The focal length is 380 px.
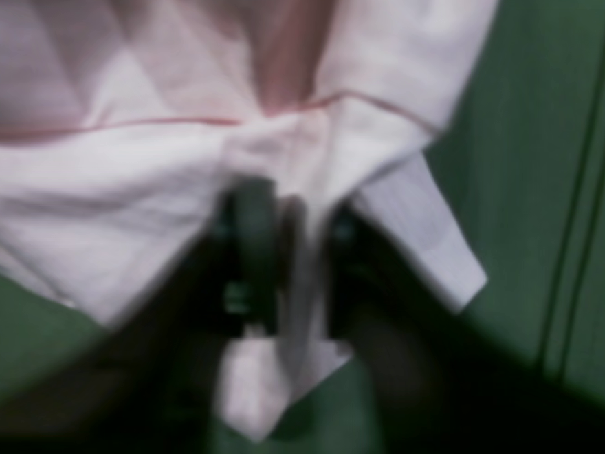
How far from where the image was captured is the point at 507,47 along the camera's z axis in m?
0.131

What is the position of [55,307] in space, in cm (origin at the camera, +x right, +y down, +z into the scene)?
(-9.4, 3.0, 14.0)

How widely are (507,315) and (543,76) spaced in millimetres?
87

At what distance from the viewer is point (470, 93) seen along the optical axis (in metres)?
0.133

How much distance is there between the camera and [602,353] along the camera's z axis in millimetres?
145

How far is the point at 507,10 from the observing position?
0.129 metres

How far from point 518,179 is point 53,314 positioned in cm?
18.0

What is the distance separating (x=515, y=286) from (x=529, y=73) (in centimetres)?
7.6

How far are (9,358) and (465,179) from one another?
0.187 m

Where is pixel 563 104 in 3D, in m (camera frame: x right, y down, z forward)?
(0.091, -0.043, 0.133)

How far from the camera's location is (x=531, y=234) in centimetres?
13.9

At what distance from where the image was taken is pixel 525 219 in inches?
5.45

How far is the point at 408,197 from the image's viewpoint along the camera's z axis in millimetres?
121

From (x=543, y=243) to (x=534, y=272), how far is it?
11 millimetres

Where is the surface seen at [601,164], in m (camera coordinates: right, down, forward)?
(0.106, -0.022, 0.135)

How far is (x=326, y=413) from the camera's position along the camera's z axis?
13.7cm

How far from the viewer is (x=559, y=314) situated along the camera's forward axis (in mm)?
143
